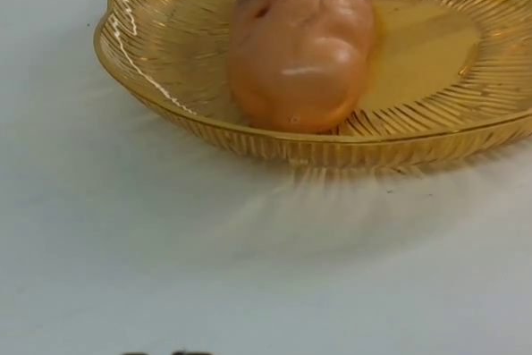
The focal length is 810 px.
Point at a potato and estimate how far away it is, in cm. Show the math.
Pixel: (299, 47)
Edges: (230, 27), (373, 45)
Size in pixels = sqrt((373 - 230)^2 + (45 - 27)^2) = 144 px
Real size: about 5.6 cm
Depth = focal length * real size / size in pixels = 810 * 5.6 / 144 = 31.5 cm
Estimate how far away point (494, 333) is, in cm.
26.9
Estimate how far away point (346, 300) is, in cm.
29.0
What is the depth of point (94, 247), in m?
0.332
